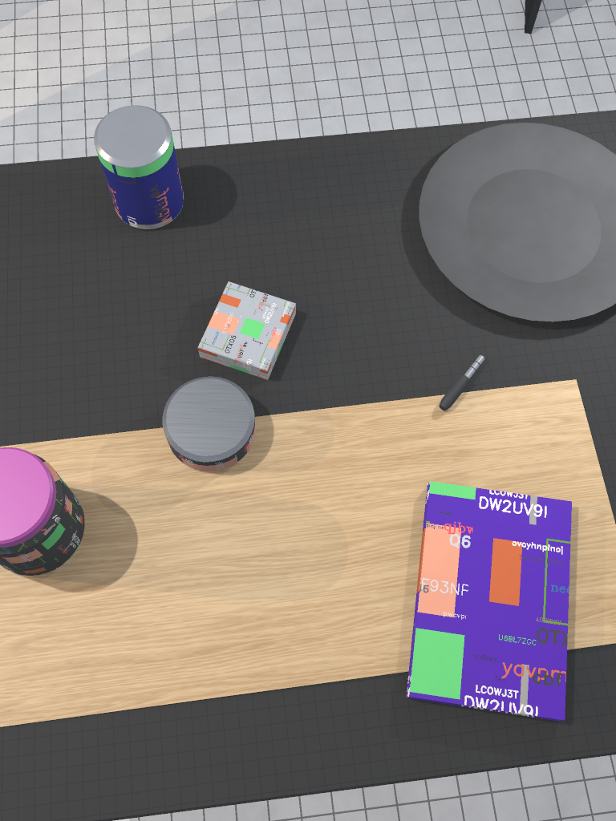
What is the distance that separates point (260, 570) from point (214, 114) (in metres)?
1.206

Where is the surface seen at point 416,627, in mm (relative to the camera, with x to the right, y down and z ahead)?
(94, 187, 761)

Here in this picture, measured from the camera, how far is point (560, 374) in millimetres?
872

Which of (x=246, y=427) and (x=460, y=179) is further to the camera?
(x=460, y=179)

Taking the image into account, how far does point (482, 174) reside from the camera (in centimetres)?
95.5

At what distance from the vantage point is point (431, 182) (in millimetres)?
939

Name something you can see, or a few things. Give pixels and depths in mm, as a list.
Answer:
- box [247,330]: 861 mm
- plate [525,220]: 936 mm

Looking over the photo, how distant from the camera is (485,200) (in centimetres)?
94.5

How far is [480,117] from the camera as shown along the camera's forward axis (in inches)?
68.80

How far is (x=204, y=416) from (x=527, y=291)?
13.93 inches

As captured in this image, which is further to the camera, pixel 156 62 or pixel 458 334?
pixel 156 62

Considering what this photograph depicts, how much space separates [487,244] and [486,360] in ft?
0.438

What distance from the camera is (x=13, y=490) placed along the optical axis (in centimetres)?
70.5

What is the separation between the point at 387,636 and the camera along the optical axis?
77.1cm

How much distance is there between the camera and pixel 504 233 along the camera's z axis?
0.930 m

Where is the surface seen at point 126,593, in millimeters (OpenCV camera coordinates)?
(-161, 162, 782)

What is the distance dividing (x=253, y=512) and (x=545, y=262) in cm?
40.1

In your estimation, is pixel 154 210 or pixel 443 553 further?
pixel 154 210
